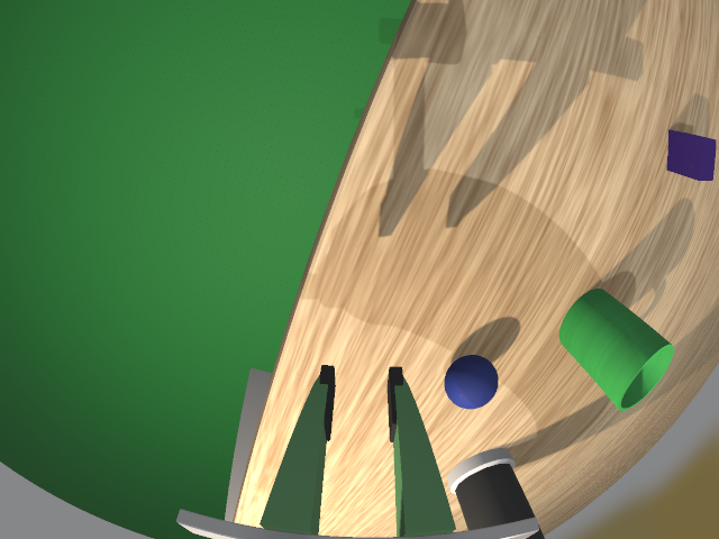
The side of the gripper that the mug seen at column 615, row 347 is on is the right.
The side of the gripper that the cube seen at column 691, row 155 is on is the right.
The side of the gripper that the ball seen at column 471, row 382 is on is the right.
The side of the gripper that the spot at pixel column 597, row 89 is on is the right.
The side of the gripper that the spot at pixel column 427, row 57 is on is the right.
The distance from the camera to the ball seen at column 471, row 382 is 20.8cm.
